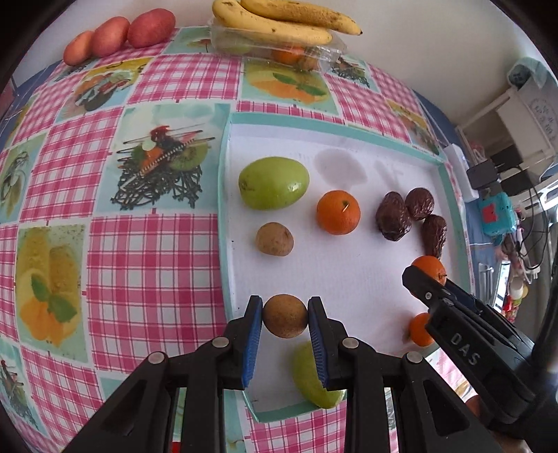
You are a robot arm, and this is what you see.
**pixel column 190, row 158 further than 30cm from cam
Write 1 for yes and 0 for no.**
0

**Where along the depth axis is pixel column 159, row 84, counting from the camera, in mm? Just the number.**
172

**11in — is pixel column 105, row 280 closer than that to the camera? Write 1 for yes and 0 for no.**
1

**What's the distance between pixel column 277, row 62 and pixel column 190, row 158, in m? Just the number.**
0.200

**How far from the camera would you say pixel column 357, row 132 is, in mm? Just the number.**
190

